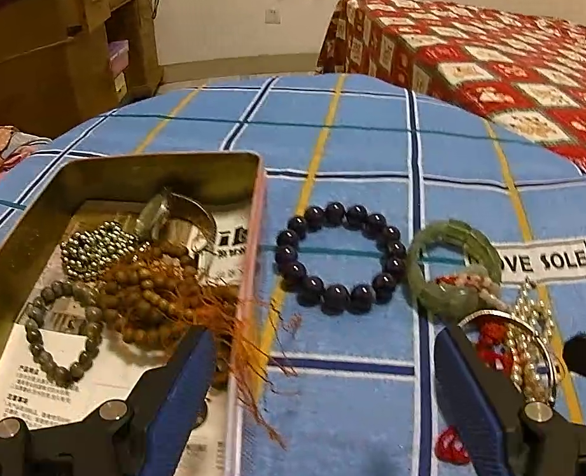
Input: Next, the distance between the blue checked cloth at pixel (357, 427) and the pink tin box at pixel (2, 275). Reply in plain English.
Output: The Euclidean distance from the blue checked cloth at pixel (357, 427) to the pink tin box at pixel (2, 275) measures 20.3 centimeters.
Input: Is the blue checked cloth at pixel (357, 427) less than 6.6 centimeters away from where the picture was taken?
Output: no
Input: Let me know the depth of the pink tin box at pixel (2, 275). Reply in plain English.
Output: In this image, the depth of the pink tin box at pixel (2, 275) is roughly 17.7 centimeters.
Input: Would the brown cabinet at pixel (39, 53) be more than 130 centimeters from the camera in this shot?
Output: no
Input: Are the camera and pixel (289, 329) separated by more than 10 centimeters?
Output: yes
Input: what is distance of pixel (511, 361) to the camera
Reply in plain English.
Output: The range from the camera to pixel (511, 361) is 16.3 centimeters.
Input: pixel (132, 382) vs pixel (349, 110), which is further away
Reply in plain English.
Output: As for pixel (132, 382) and pixel (349, 110), the farther away is pixel (349, 110).
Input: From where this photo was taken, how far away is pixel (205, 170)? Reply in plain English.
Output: Pixel (205, 170) lies at roughly 24.9 centimeters from the camera.
